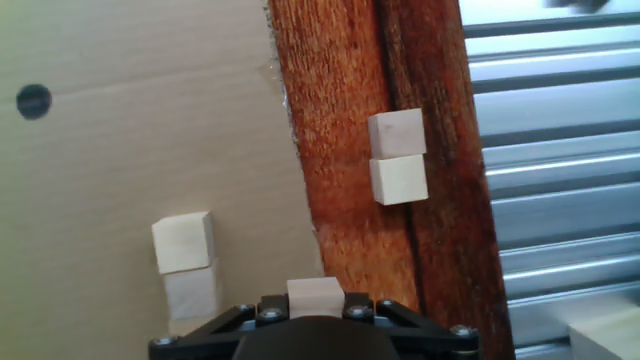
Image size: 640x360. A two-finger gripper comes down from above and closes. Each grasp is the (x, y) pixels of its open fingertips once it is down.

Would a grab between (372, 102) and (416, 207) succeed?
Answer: Yes

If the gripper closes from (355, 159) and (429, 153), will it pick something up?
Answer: Yes

